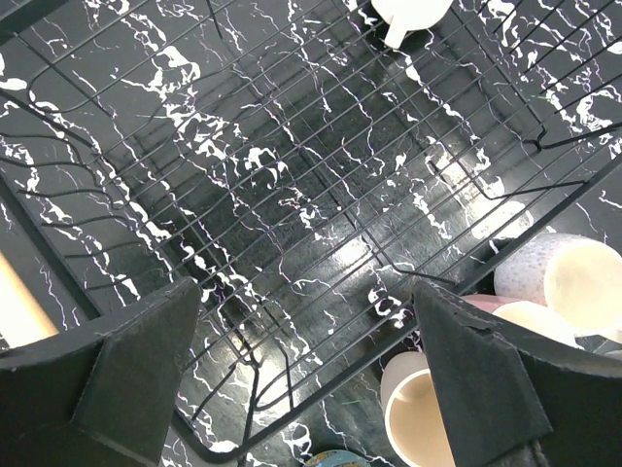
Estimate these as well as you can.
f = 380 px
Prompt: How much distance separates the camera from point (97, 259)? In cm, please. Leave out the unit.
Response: 38.0

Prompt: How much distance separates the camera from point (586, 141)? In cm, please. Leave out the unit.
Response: 37.5

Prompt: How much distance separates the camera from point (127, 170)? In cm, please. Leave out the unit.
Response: 38.5

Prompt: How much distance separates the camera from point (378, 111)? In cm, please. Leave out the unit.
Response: 40.3

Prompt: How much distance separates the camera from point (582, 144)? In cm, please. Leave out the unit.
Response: 40.9

